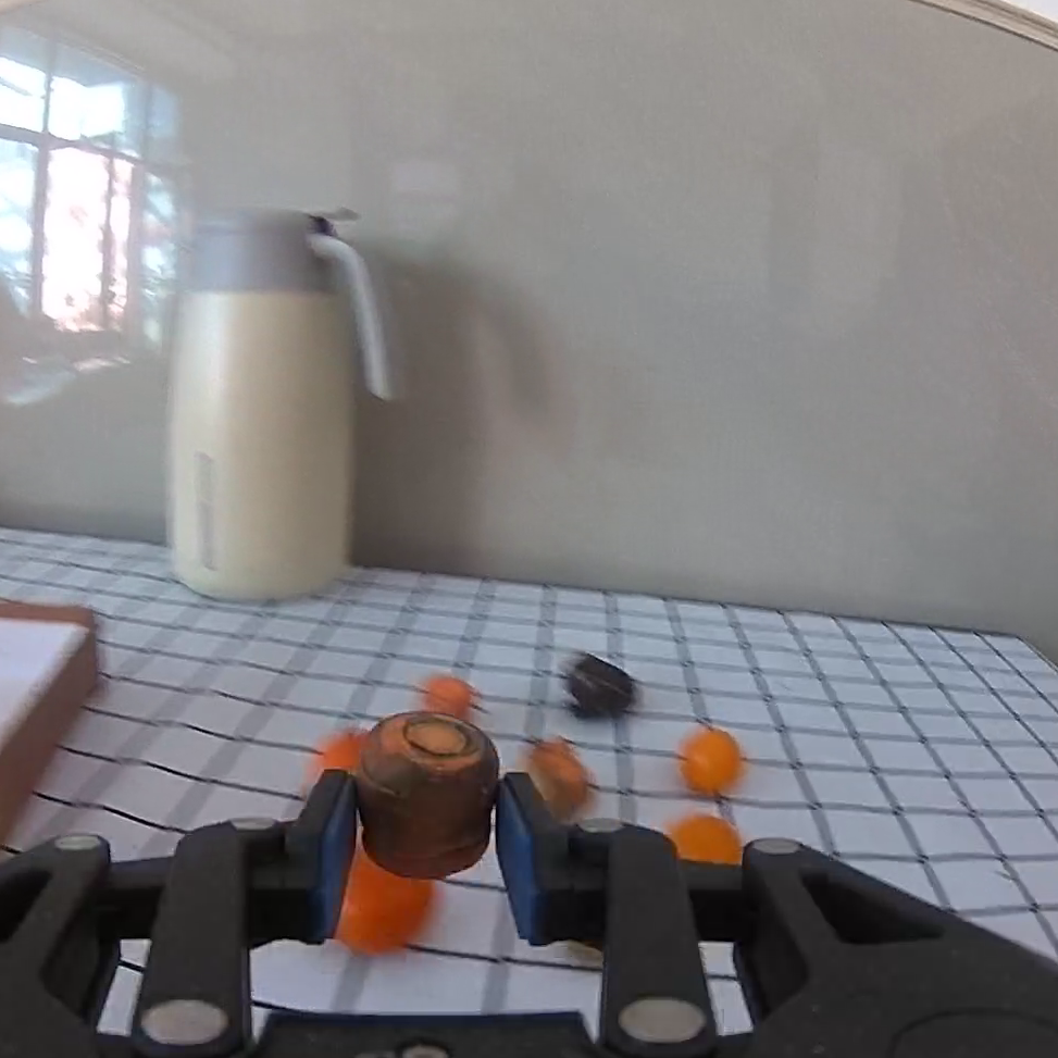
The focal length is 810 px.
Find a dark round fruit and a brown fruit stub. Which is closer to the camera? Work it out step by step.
Dark round fruit: at (599, 687), depth ≈ 42.3 cm
Brown fruit stub: at (431, 771), depth ≈ 13.6 cm
Compare the depths: 13.6 < 42.3
Answer: brown fruit stub
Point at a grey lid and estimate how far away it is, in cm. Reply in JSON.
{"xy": [249, 250], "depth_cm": 49.9}
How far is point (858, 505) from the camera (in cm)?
60.8
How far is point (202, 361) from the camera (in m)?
0.525
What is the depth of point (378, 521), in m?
0.685
